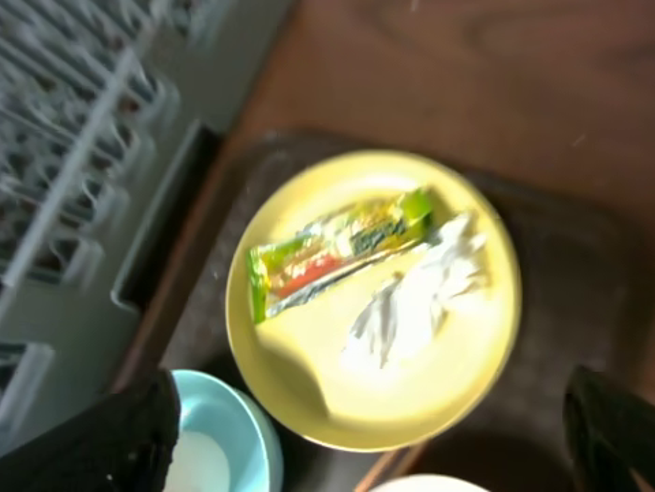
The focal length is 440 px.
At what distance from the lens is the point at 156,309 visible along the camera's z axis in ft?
1.14

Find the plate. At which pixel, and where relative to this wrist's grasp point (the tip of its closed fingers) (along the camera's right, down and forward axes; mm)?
(380,369), offset (26, 43, 182)

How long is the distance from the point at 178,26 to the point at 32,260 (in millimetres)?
177

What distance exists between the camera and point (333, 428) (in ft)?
0.90

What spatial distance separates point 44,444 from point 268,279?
0.789ft

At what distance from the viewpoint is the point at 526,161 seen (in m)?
0.29

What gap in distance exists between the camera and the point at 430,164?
0.28 metres

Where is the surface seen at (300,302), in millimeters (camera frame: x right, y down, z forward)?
(-17, 38, 298)

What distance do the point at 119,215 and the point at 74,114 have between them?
0.555 feet

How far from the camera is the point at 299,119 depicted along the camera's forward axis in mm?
356

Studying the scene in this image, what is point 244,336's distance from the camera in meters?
0.30

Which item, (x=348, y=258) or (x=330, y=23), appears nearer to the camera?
(x=348, y=258)

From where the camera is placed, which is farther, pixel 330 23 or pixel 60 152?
pixel 60 152

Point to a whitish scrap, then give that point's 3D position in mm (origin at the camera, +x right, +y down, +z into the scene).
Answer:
(415, 295), at (53, 30, 262)

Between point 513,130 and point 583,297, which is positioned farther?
point 513,130

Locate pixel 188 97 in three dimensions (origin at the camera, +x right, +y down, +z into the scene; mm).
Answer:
(-100, -108, 330)

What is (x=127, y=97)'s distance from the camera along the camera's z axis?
292 mm

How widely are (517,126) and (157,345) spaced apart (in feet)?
0.99

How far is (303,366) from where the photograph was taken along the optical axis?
293 millimetres
